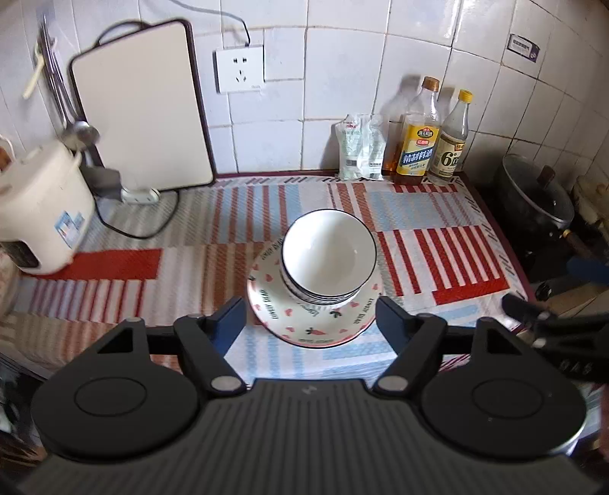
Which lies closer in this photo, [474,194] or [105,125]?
[105,125]

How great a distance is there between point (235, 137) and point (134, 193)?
264 millimetres

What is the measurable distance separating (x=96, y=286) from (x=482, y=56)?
939 mm

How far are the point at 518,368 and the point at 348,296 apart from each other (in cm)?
28.8

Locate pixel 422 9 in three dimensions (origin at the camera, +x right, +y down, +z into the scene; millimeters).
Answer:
(219, -428, 375)

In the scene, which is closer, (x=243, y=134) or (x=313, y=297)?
(x=313, y=297)

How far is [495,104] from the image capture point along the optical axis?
1.778 feet

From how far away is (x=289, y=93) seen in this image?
51.2cm

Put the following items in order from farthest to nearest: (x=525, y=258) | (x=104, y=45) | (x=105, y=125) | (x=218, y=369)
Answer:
1. (x=525, y=258)
2. (x=105, y=125)
3. (x=104, y=45)
4. (x=218, y=369)

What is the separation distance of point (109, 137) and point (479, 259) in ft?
2.70

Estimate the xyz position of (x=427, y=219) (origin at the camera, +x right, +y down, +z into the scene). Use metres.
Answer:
(0.260, -0.033, 0.574)

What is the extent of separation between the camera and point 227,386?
0.191ft

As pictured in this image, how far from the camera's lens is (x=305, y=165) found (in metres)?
0.66

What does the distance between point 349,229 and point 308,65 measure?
1.088 ft

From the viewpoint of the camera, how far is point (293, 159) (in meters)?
0.64

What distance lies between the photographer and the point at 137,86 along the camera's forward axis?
0.41m

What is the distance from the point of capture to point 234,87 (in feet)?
1.58

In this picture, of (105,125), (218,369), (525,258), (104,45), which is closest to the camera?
(218,369)

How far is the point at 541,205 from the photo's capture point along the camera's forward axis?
1.629 ft

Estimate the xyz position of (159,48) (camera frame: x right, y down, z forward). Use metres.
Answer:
(-0.263, -0.334, 0.373)

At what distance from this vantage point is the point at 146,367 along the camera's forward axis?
0.06 m

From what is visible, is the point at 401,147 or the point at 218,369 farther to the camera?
the point at 401,147

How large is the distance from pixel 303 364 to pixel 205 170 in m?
0.43
